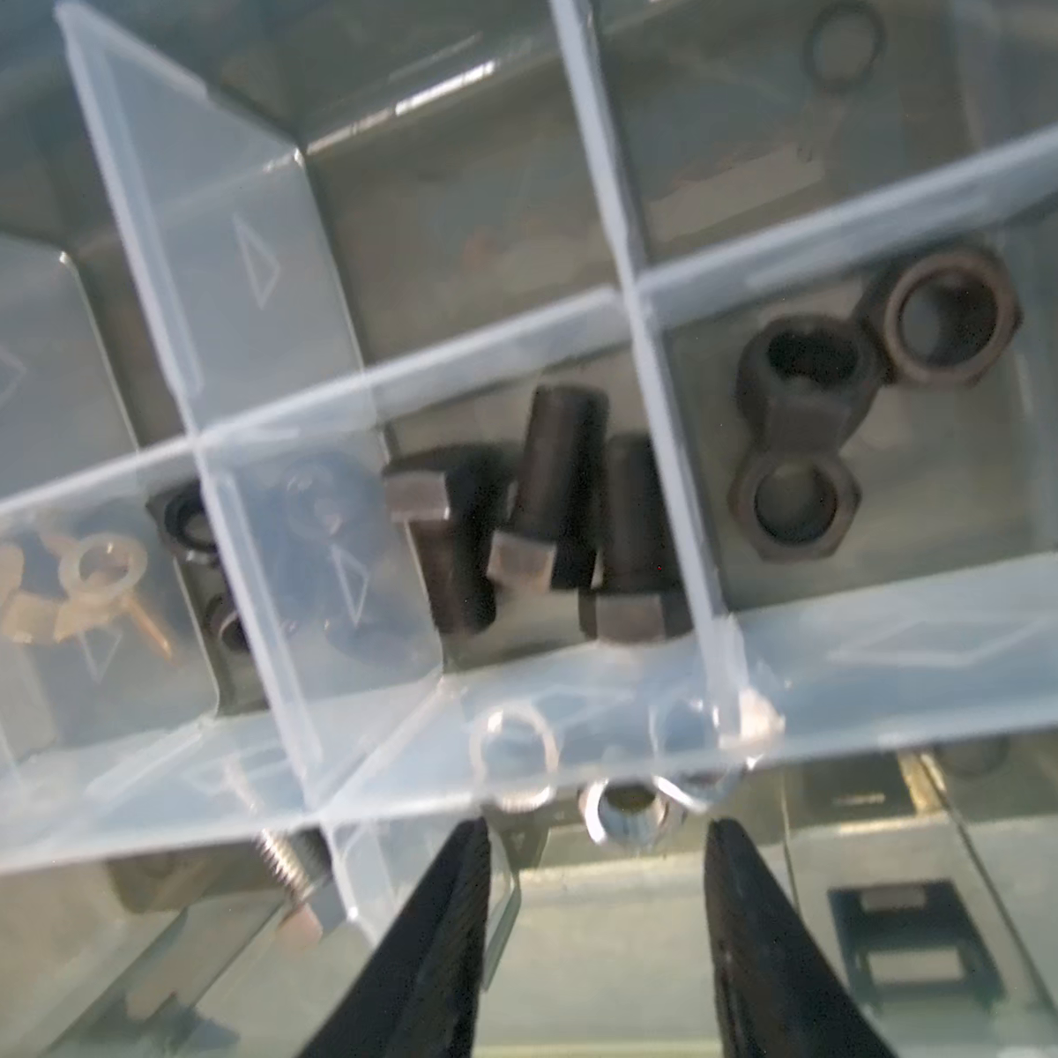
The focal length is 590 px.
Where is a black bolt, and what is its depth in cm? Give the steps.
Position in the image: (636, 545)
Edge pixels: (630, 433), (640, 591)
Size in pixels = √((640 − 630)² + (591 − 433)²) = 158 px
Actual size ≈ 3.2 cm
Depth = focal length × actual size ÷ size in pixels = 590 × 3.2 ÷ 158 = 11.9 cm
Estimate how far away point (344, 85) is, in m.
0.128
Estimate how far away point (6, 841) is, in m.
0.126
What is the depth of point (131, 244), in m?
0.092
